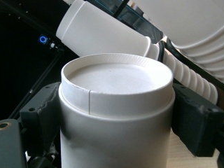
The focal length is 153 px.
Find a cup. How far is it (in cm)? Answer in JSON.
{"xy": [115, 115], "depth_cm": 6.6}
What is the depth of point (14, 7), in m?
1.36
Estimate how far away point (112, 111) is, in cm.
6.5
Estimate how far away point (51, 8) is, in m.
1.46
